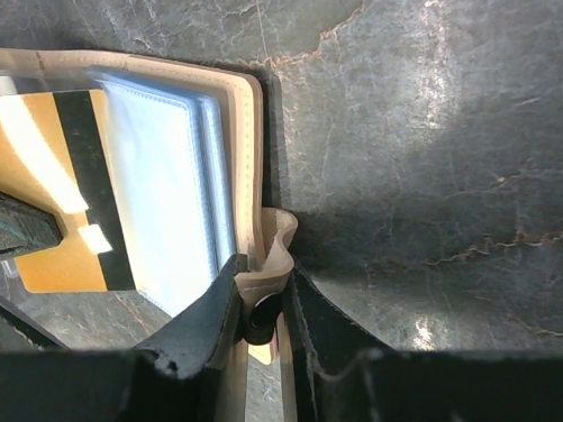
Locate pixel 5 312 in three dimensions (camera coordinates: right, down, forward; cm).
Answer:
(-25.3, 9.3, 43.6)

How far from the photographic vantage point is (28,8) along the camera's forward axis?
0.190 metres

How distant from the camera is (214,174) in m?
0.145

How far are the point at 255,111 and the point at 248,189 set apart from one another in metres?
0.023

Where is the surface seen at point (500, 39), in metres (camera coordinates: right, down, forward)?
(0.040, -0.031, 0.089)

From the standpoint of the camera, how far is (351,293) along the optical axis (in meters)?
0.141

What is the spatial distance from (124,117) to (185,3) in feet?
0.146

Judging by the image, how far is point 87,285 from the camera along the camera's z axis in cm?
20.0

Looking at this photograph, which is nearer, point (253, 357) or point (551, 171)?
point (551, 171)

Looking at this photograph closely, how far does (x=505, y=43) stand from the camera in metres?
0.089

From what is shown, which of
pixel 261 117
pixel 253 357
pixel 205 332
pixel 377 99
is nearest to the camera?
pixel 205 332

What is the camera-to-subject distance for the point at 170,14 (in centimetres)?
14.0

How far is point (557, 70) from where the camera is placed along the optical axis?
8.5 centimetres

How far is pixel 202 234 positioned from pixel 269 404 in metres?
0.085

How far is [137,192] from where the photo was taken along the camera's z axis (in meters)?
0.174

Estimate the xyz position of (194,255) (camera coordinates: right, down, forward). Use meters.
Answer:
(-0.029, 0.015, 0.164)

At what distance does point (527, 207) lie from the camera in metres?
0.098

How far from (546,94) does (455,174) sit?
0.024 m

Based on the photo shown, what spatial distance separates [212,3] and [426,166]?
71mm

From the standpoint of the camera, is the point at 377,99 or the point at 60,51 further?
the point at 60,51

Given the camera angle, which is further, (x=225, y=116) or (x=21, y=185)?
(x=21, y=185)

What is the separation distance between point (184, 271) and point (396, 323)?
77 millimetres

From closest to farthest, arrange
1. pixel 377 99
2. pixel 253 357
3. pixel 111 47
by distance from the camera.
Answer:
pixel 377 99 → pixel 111 47 → pixel 253 357
